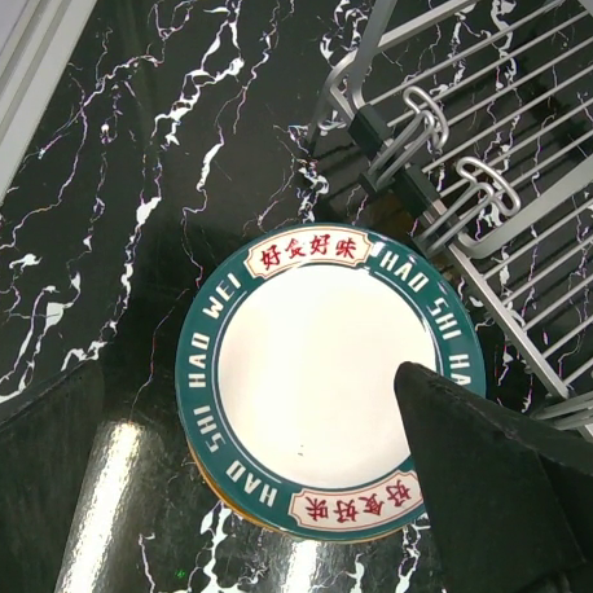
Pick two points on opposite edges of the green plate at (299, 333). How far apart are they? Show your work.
Real size ≈ 20.0 cm
Opposite edges: (251, 519), (393, 241)
Size in pixels = √((393 - 251)² + (519 - 241)²) = 312 px
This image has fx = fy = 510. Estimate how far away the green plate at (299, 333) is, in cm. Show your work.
Distance = focal length · real size / size in pixels = 510 · 20.0 / 312 = 32.7 cm
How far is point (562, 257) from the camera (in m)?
0.43
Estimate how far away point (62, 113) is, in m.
0.43
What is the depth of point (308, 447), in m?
0.32
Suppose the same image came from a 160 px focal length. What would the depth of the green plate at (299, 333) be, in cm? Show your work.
Distance = focal length · real size / size in pixels = 160 · 20.0 / 312 = 10.3 cm
